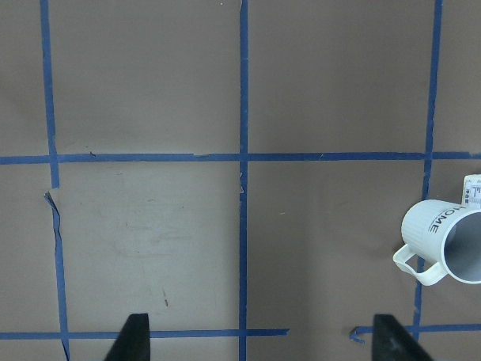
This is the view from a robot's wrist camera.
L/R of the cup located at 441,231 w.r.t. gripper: right
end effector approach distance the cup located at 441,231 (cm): 24.0
